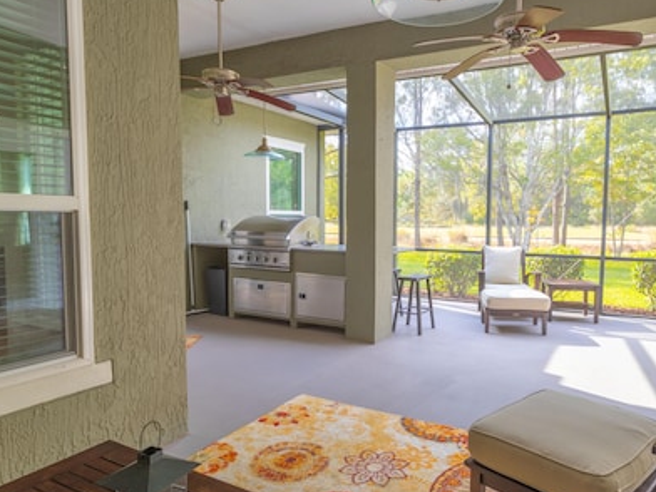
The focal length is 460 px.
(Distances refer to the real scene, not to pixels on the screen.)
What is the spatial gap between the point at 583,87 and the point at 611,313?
10.8 ft

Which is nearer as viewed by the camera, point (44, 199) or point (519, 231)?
point (44, 199)

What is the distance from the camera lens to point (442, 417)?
2884mm

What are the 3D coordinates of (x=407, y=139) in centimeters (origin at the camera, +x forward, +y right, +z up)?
(794, 144, 187)

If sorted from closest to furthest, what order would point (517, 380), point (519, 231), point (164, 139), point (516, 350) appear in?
point (164, 139) < point (517, 380) < point (516, 350) < point (519, 231)

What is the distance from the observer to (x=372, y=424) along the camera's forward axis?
2.83 meters

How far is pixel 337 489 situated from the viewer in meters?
2.18

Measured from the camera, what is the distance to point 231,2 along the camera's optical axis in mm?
4271

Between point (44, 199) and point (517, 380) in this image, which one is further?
point (517, 380)

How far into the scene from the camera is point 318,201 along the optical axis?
8787 mm

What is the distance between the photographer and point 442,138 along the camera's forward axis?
7.74m

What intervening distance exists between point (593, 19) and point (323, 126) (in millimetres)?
5772

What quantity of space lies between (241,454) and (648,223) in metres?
6.53

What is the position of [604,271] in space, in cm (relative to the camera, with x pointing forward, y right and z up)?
(606, 399, -37)

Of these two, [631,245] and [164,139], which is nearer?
[164,139]

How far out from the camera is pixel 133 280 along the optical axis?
2528mm

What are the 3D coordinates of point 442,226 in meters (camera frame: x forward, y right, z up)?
(7.94, 2.08, 0.34)

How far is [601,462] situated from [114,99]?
264 cm

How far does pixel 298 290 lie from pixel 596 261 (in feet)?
13.6

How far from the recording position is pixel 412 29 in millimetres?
4208

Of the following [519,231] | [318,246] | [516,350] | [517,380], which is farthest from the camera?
[519,231]

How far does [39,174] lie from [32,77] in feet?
1.36

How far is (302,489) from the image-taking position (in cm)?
219
